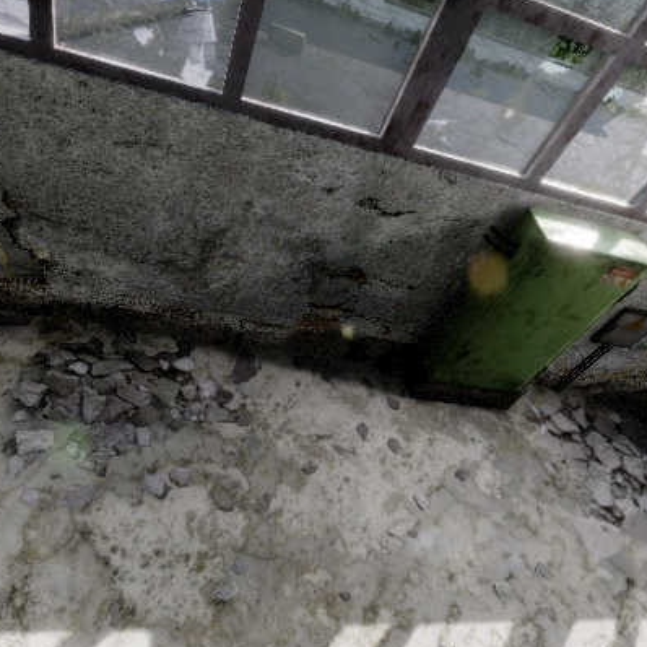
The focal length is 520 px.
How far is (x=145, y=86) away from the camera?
3.83 m

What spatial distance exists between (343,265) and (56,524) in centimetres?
349

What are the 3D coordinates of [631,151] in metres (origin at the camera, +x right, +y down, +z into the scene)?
(9.49, -5.25, 17.27)

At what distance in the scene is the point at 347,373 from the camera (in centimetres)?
629

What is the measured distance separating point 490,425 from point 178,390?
3.85 metres

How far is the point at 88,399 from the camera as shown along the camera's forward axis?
4640 millimetres

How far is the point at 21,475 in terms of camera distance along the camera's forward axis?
4125 mm

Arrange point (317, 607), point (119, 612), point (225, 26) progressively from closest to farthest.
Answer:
1. point (119, 612)
2. point (317, 607)
3. point (225, 26)

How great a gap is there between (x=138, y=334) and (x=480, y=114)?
1244 cm

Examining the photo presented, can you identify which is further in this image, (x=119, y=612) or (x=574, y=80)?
(x=574, y=80)

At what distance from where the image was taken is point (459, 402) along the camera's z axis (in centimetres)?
658

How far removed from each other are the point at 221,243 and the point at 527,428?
4544 mm

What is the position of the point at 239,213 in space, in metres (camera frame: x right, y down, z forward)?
(-0.76, -0.97, 4.69)

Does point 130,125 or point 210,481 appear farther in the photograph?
point 210,481

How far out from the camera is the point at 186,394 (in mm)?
5241

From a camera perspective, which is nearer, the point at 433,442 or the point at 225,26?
the point at 433,442

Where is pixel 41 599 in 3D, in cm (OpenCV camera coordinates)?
(-209, 205, 359)

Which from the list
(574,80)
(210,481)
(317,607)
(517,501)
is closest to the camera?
(317,607)

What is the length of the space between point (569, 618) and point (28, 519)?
5.11 meters

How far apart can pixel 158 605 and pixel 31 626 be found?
89 centimetres

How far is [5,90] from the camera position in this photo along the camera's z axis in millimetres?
3656

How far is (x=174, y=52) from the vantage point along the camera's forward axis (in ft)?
35.4

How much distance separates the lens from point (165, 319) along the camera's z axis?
553 cm
